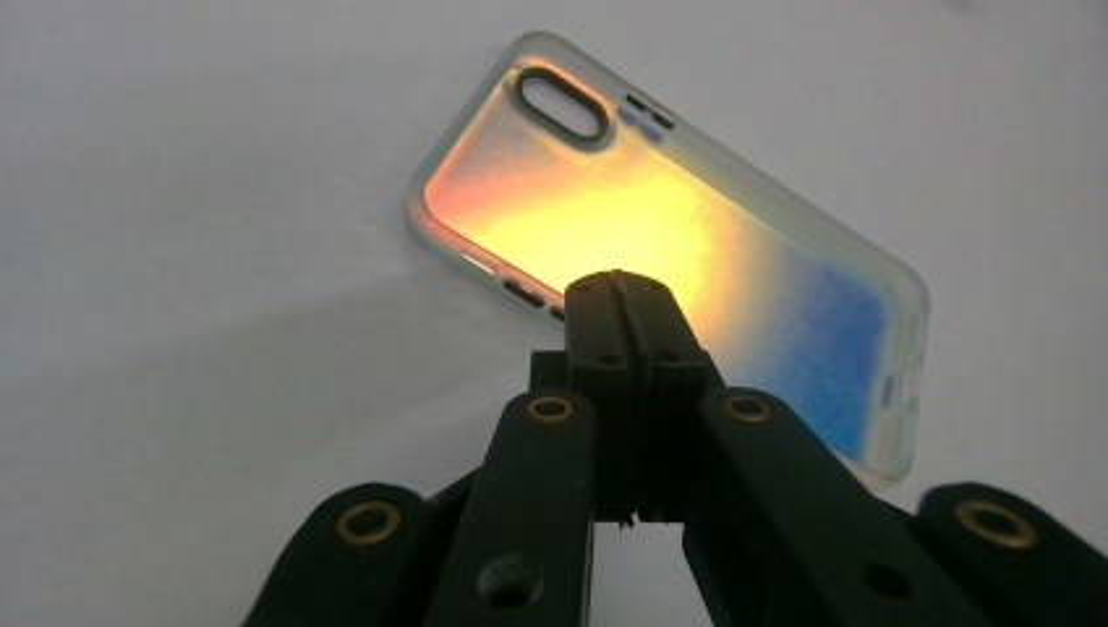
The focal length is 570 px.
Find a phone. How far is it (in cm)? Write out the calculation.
Position in the image: (576, 186)
Opposite edges: (459, 118), (913, 417)
Apparent size = √((913 − 459)² + (417 − 118)²) = 544 px
True size ≈ 15.9 cm
Distance from the camera = focal length × true size ÷ apparent size = 570 × 15.9 ÷ 544 = 16.7 cm
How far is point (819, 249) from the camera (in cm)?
18.0
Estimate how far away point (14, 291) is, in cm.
11.0
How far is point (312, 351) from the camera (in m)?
0.12
